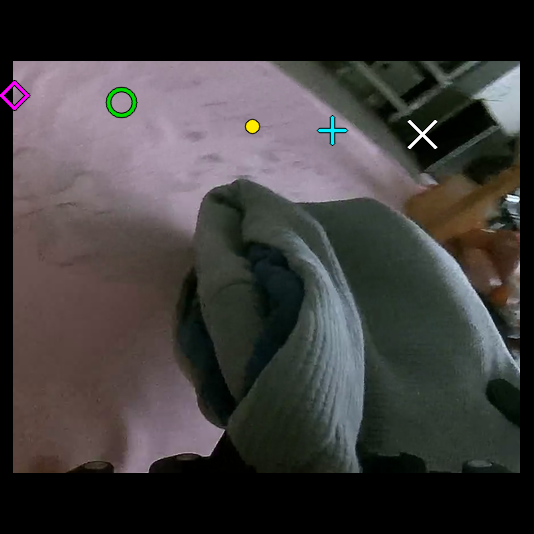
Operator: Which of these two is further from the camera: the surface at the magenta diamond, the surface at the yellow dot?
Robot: The farther one is the surface at the yellow dot.
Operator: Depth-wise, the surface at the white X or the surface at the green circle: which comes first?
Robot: It looks like the surface at the green circle is nearer.
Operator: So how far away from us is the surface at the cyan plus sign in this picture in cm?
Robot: About 47.7 cm from the camera.
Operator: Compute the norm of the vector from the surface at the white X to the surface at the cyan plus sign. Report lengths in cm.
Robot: About 214.2 cm.
